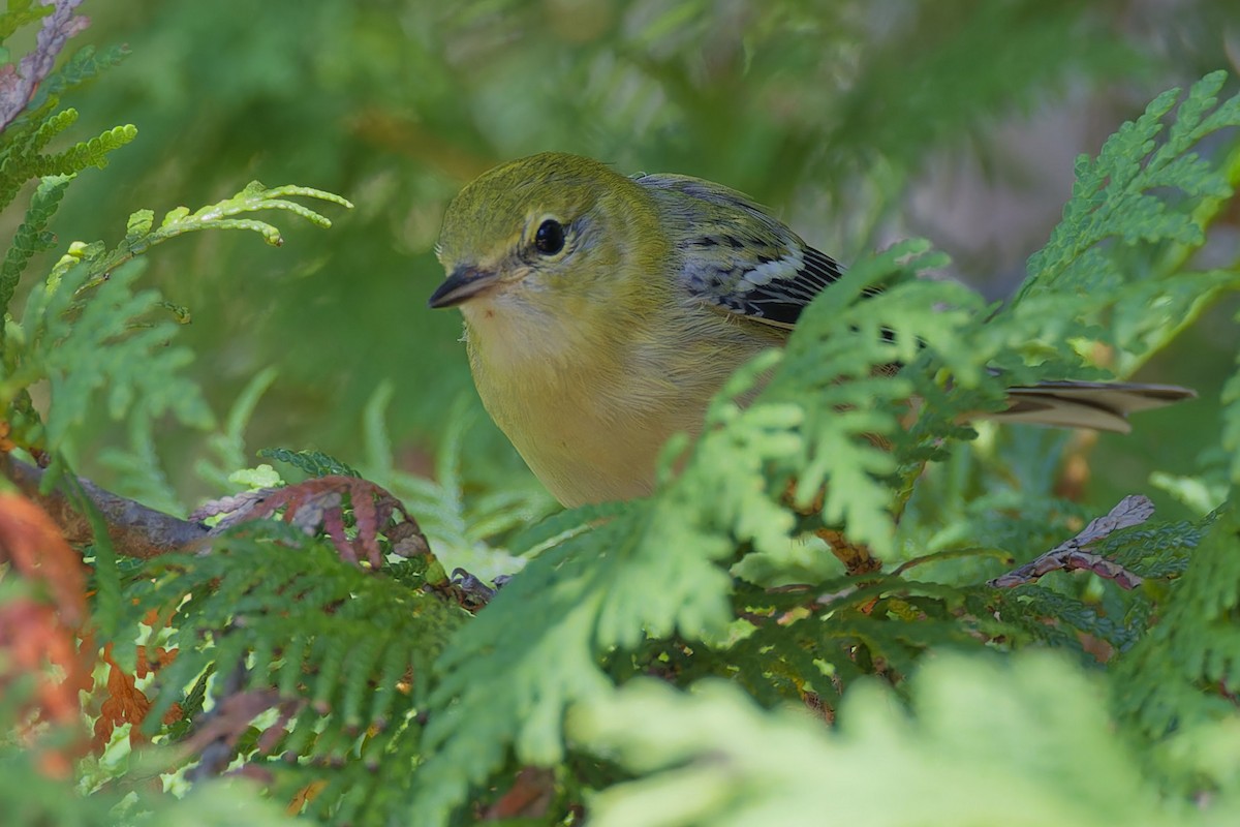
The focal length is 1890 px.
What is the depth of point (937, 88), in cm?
41.0
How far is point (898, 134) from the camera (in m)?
0.41
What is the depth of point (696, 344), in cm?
29.1
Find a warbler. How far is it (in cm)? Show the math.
Position in the image: (645, 314)
Edges: (446, 283), (1190, 395)
Span in pixels = √((1190 - 446)² + (395 - 283)²) = 752 px
Real span ≈ 11.7 cm
Distance from the camera = focal length × real span / span in pixels = 1890 × 11.7 / 752 = 29.4 cm
